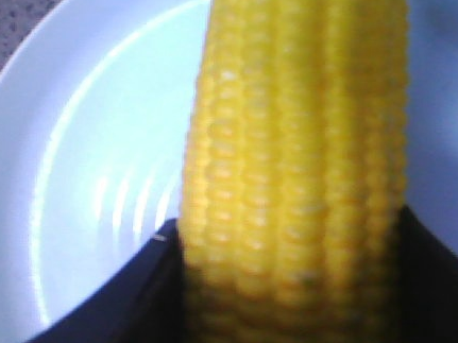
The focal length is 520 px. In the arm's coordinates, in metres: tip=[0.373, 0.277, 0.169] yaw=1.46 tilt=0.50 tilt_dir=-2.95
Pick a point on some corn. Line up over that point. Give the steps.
Corn: at (295, 167)
Spot straight below the gripper: (292, 255)
Offset right in the picture ≈ 0.005 m
Offset up in the picture ≈ 0.020 m
Picture right, in the arm's axes = (cos(yaw), sin(yaw)) = (cos(1.46), sin(1.46)) = (0.111, 0.994)
Picture up, in the arm's axes = (-sin(yaw), cos(yaw)) = (-0.994, 0.111)
Move = offset right * picture right + offset up * picture up = 0.005 * (0.111, 0.994) + 0.020 * (-0.994, 0.111) = (-0.019, 0.007) m
Target = tip + move = (0.373, 0.277) + (-0.019, 0.007) = (0.354, 0.284) m
Length of the move = sqrt((-0.019)^2 + 0.007^2) = 0.02025 m
Lined up before the move (within 0.02 m)? 0.02025 >= 0.02, so no
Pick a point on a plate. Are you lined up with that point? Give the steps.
Plate: at (68, 176)
Spot straight below the gripper: (292, 255)
Offset right in the picture ≈ -0.077 m
Offset up in the picture ≈ 0.019 m
Picture right, in the arm's axes = (cos(yaw), sin(yaw)) = (cos(1.46), sin(1.46)) = (0.111, 0.994)
Picture up, in the arm's axes = (-sin(yaw), cos(yaw)) = (-0.994, 0.111)
Move = offset right * picture right + offset up * picture up = -0.077 * (0.111, 0.994) + 0.019 * (-0.994, 0.111) = (-0.027, -0.074) m
Target = tip + move = (0.373, 0.277) + (-0.027, -0.074) = (0.346, 0.203) m
Length of the move = sqrt((-0.027)^2 + (-0.074)^2) = 0.079 m
Lined up (within 0.02 m)? 0.079 >= 0.02, so no
